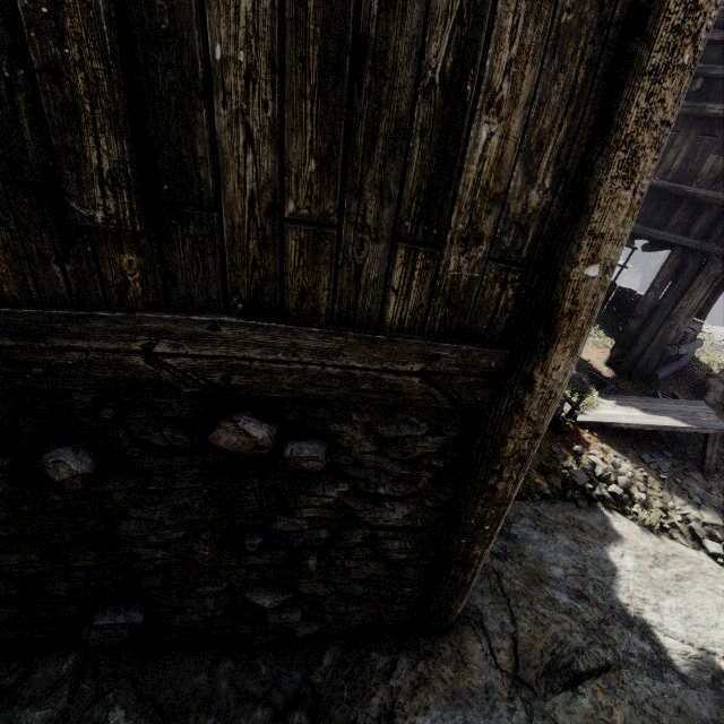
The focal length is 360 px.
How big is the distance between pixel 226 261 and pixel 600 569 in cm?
520

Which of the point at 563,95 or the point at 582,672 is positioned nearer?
the point at 563,95

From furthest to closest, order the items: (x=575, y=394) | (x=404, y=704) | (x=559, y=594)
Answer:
(x=575, y=394)
(x=559, y=594)
(x=404, y=704)

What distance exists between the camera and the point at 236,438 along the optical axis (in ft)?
6.20

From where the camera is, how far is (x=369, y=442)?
2.21 metres

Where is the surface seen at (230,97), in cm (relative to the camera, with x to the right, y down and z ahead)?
(-46, -91, 125)

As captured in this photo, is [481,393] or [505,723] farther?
[505,723]

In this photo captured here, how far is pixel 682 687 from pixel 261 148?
5502 mm

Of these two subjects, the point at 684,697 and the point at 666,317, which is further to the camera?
the point at 666,317

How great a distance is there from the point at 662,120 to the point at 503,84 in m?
0.67

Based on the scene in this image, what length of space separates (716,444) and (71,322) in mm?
8269

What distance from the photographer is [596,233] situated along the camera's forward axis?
1.63 meters

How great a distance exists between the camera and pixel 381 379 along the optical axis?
6.33ft

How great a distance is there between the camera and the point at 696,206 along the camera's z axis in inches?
285

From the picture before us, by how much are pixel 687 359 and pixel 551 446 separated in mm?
6671

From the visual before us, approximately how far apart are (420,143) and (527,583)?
440 cm

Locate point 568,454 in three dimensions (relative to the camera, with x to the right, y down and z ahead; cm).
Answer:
(319, 142, 559)

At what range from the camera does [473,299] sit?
1821 millimetres

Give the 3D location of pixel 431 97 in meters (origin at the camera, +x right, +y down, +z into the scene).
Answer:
(0.26, -0.97, 1.33)

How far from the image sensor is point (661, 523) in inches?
205

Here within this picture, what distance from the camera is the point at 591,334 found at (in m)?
10.3

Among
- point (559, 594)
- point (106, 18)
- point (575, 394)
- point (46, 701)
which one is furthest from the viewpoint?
point (575, 394)

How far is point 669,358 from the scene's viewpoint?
345 inches
